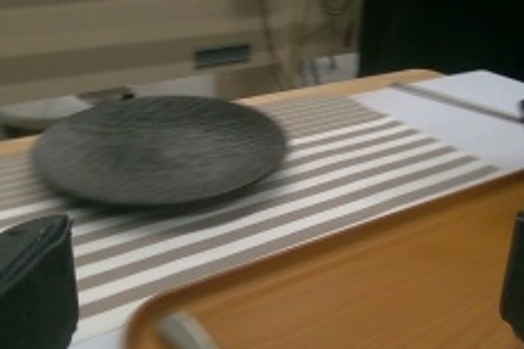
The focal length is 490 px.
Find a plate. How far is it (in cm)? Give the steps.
Location: (171, 151)
Edges: (34, 151), (285, 151)
Size in pixels = 285 - 34 = 251 px
Actual size: about 19.7 cm
Distance from the camera = focal length * actual size / size in pixels = 490 * 19.7 / 251 = 38.5 cm
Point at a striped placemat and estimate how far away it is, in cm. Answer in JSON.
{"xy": [366, 166], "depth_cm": 41.3}
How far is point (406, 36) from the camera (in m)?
1.476
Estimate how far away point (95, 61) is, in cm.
143.1
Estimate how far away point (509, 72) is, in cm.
137.2
